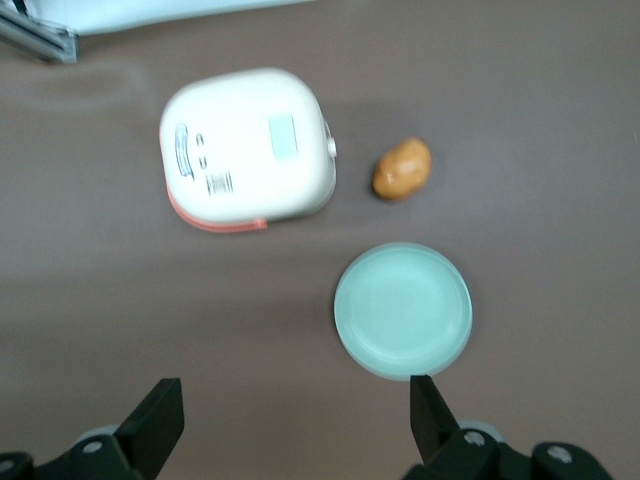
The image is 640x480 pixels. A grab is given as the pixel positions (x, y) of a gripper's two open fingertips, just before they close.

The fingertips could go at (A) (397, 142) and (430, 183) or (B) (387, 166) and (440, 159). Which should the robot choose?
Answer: A

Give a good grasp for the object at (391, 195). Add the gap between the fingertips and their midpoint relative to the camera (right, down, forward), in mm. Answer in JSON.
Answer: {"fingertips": [[383, 148], [420, 196]], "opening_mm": 86, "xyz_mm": [110, -97, 548]}

